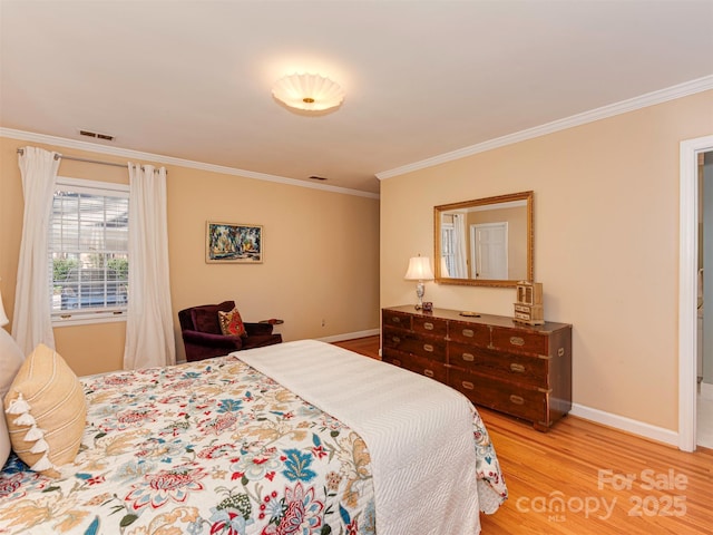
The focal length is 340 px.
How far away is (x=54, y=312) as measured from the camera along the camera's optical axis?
348cm

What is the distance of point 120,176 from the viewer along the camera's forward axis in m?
3.84

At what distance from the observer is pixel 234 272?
4684 mm

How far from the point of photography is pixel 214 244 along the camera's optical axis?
4.48 metres

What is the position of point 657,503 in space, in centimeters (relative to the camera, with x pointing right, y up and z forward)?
(167, -131, 189)

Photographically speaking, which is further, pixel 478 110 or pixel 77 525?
pixel 478 110

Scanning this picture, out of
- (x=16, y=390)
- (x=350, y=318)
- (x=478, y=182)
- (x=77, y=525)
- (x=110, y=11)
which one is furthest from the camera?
(x=350, y=318)

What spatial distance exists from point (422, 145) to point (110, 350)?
410 centimetres

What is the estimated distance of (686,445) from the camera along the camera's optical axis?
7.87 feet

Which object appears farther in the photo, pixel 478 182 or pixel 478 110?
pixel 478 182

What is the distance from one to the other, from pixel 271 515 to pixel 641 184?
324cm

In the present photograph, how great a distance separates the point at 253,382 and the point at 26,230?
9.94 feet

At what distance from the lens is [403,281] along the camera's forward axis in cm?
466

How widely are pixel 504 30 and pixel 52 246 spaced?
4.35 meters

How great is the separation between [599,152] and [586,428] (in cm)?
226

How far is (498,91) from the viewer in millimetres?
2529

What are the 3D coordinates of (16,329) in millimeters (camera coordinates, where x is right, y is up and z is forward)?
(-3178, -577, 3189)

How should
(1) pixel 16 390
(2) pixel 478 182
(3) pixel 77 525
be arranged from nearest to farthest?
(3) pixel 77 525, (1) pixel 16 390, (2) pixel 478 182

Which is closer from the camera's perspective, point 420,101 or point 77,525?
point 77,525

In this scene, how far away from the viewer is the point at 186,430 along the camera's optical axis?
4.60 feet

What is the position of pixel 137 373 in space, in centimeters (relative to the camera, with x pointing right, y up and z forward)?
(-135, -66, 211)

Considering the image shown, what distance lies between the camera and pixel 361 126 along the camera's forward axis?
124 inches

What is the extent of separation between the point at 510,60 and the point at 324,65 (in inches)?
46.1
